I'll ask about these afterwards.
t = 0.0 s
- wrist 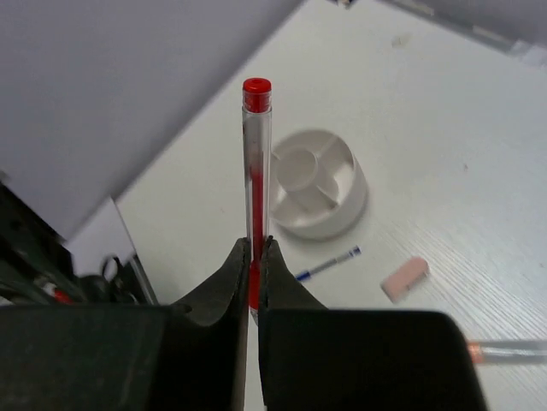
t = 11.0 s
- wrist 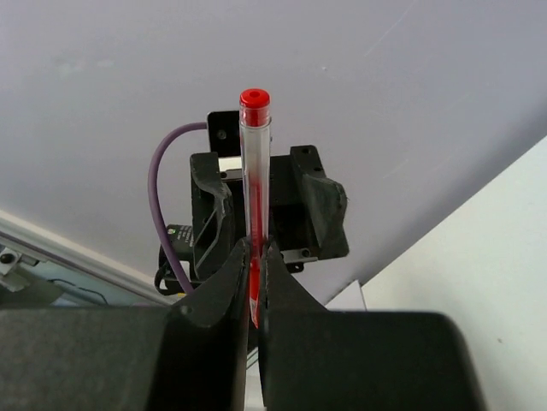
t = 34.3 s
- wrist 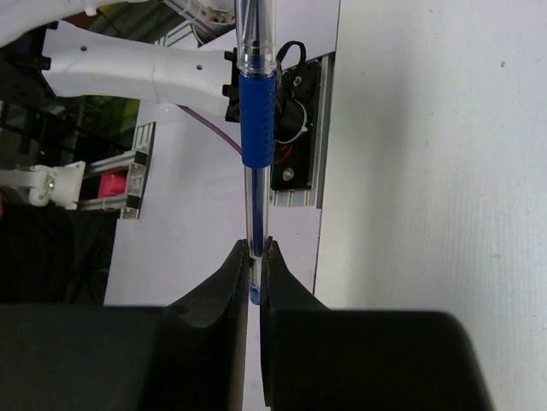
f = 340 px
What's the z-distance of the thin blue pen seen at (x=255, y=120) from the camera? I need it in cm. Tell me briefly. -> Close to 9.8 centimetres.
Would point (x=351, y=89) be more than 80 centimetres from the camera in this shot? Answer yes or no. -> No.
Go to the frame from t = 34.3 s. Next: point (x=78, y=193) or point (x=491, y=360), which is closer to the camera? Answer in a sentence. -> Point (x=491, y=360) is in front.
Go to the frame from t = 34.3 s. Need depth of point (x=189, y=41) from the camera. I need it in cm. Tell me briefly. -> Around 80.2 centimetres.
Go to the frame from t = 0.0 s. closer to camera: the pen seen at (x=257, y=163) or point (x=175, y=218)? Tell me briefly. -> The pen seen at (x=257, y=163), I think.
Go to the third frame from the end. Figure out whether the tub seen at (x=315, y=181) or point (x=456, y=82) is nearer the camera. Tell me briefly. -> The tub seen at (x=315, y=181), it seems.
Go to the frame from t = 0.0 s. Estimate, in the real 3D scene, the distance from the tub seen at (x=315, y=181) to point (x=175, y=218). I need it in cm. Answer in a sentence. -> It comes to 36.1 centimetres.
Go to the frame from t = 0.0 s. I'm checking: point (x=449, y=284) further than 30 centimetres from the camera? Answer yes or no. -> Yes.
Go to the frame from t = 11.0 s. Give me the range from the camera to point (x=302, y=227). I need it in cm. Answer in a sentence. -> Point (x=302, y=227) sits about 26.5 centimetres away.
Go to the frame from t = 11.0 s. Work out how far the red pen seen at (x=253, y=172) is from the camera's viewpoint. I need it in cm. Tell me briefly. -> Maybe 10.9 centimetres.
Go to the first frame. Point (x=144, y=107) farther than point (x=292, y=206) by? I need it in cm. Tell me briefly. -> Roughly 23.8 centimetres farther from the camera.
